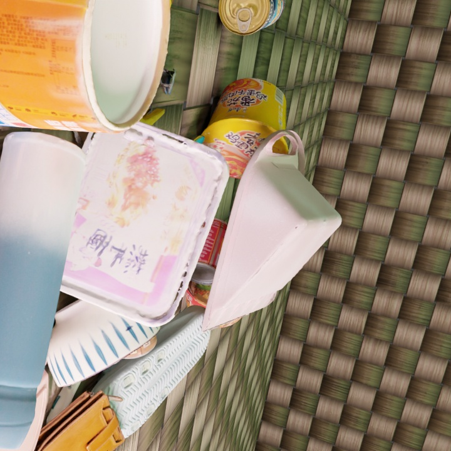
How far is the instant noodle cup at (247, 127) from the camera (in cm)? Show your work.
Edges: (239, 79), (239, 178)
Physical span: about 15.7 cm
Span in the image = 178 - 79 = 99 px
Focal length: about 570 px
Distance = focal length * physical span / span in the image = 570 * 15.7 / 99 = 90.4 cm
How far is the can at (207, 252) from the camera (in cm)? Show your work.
Edges: (222, 220), (200, 285)
Physical span: about 11.0 cm
Span in the image = sqrt((222 - 200)^2 + (285 - 220)^2) = 69 px
Distance = focal length * physical span / span in the image = 570 * 11.0 / 69 = 90.9 cm
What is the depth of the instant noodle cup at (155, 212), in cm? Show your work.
Edges: (170, 132), (104, 309)
Physical span: about 18.0 cm
Span in the image = sqrt((170 - 104)^2 + (309 - 132)^2) = 189 px
Distance = focal length * physical span / span in the image = 570 * 18.0 / 189 = 54.3 cm
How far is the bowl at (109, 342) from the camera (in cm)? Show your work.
Edges: (56, 386), (159, 328)
Physical span: about 11.8 cm
Span in the image = sqrt((159 - 56)^2 + (386 - 328)^2) = 118 px
Distance = focal length * physical span / span in the image = 570 * 11.8 / 118 = 57.0 cm
